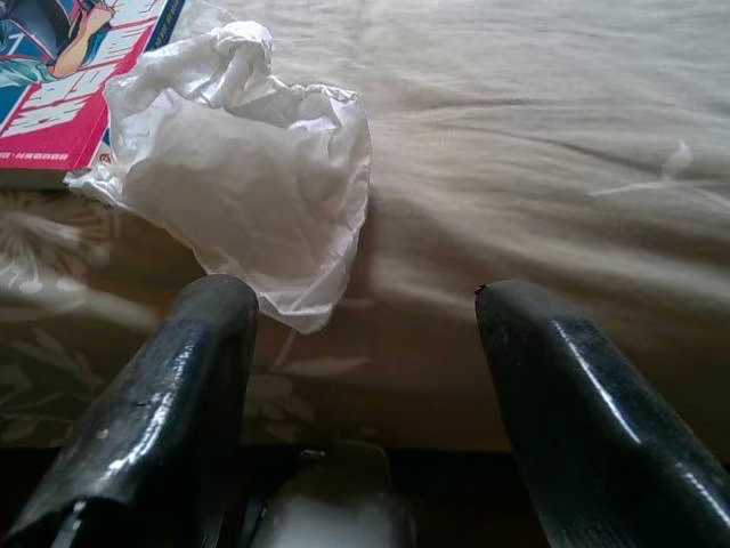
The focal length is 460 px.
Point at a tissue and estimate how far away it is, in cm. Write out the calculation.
Position in the image: (245, 171)
Endpoints: (122, 78), (359, 231)
Apparent span = sqrt((359 - 122)^2 + (231 - 78)^2) = 282 px
True span ≈ 11.3 cm
Distance = focal length * true span / apparent span = 460 * 11.3 / 282 = 18.4 cm
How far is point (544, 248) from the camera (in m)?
0.190
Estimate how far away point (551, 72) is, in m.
0.230
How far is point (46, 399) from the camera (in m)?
0.250
